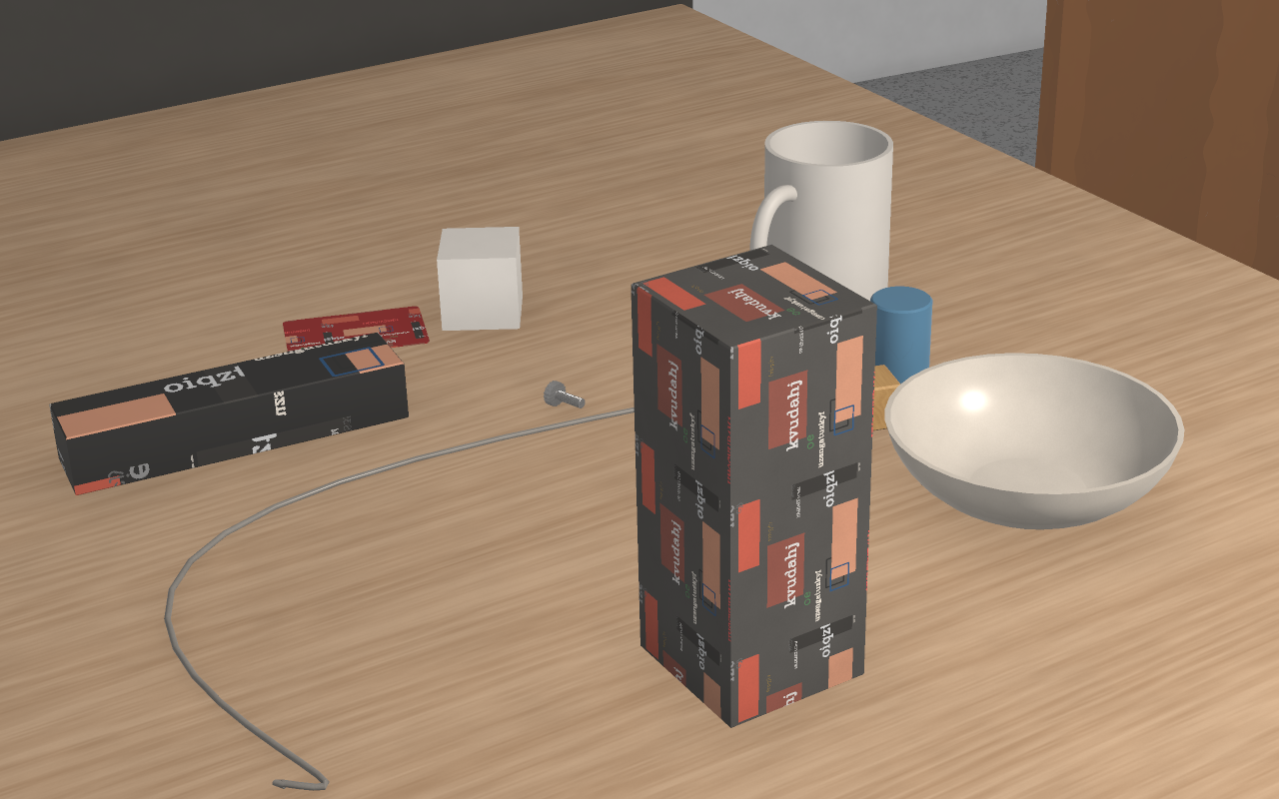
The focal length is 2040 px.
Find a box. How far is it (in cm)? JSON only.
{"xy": [752, 477], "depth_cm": 85.1}
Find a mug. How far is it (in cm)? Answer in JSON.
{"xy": [829, 201], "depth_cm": 122.4}
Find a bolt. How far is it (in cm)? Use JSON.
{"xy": [560, 396], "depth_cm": 117.0}
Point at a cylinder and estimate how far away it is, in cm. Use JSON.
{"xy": [903, 330], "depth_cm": 116.4}
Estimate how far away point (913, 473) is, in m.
1.041
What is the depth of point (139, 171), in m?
1.519
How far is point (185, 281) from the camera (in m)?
1.343
